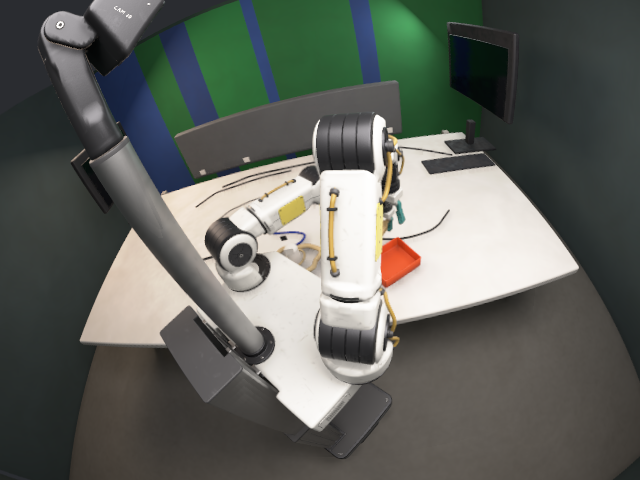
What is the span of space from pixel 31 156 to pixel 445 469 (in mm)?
4108

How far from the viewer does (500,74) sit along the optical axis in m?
1.271

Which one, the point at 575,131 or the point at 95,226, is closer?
the point at 575,131

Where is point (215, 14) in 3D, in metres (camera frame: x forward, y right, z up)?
(2.022, -1.069, 2.307)

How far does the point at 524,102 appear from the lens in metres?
2.004

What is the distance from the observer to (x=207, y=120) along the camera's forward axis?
2.878 metres

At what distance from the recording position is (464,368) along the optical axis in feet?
4.839

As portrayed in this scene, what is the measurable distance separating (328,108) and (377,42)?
118.4 cm

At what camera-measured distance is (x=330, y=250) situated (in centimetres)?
34.0

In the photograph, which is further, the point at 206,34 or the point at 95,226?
the point at 95,226

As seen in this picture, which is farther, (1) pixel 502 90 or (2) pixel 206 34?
(2) pixel 206 34

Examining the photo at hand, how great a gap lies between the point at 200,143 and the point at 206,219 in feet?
2.631

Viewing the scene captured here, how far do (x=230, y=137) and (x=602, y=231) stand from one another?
10.602 feet

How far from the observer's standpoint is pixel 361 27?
2248 mm

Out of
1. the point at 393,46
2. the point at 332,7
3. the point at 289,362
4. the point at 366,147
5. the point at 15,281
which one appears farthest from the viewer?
the point at 393,46

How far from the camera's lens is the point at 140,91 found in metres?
2.470

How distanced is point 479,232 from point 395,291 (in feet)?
1.966

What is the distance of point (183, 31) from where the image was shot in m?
2.089

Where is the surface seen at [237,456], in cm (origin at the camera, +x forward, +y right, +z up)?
(133.3, -52.7, -138.4)

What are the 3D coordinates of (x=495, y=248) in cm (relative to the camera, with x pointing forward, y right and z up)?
(122.4, 90.2, -4.4)

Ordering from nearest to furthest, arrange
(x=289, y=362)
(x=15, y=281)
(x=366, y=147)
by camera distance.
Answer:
(x=366, y=147) < (x=289, y=362) < (x=15, y=281)

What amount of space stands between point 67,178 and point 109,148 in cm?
314.8

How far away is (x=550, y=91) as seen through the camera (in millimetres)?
1578
